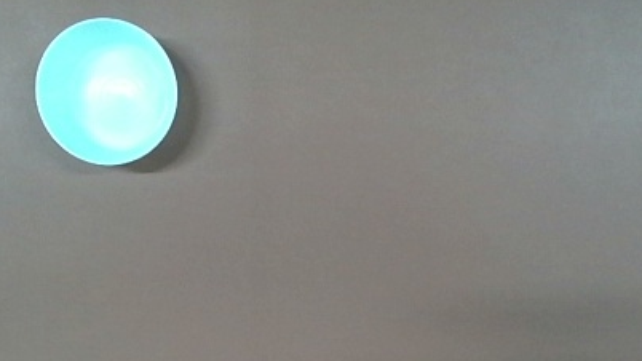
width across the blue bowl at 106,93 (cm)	12.2
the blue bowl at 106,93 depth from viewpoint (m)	0.551
